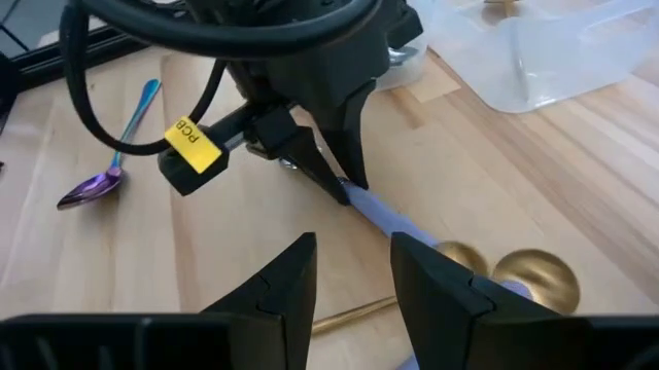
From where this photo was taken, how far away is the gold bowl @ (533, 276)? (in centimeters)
18.1
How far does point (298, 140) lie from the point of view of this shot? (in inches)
8.5
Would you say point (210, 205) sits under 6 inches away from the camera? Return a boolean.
False
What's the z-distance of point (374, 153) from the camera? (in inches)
10.8
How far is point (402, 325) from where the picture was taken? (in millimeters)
190
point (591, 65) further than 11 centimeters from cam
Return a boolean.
True
